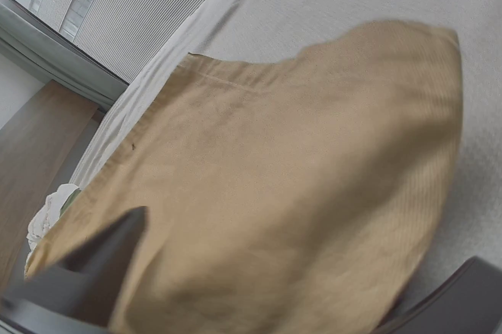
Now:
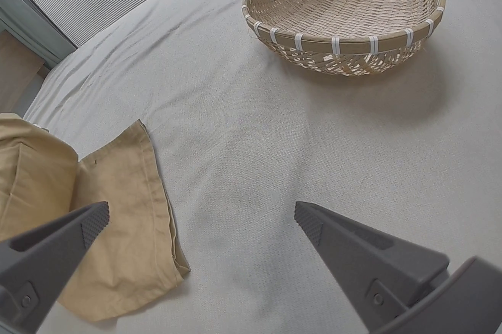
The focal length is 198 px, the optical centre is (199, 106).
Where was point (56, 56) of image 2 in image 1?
[110, 99]
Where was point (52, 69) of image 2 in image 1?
[107, 111]
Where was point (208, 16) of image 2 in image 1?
out of view
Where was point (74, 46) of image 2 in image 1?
[127, 84]
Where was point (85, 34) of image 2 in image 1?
[136, 69]
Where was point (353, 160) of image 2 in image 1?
out of view
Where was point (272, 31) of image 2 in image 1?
out of view
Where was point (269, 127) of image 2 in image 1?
out of view
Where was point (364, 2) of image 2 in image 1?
out of view
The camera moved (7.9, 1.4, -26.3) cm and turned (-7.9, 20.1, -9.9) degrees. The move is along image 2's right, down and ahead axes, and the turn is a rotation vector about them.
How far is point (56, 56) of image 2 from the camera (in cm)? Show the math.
Match in image 1: (110, 99)
Lens distortion: too large to triangulate
Depth ≈ 121.6 cm
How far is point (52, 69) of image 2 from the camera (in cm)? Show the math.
Match in image 1: (107, 111)
Lens distortion: too large to triangulate
Depth ≈ 123.3 cm
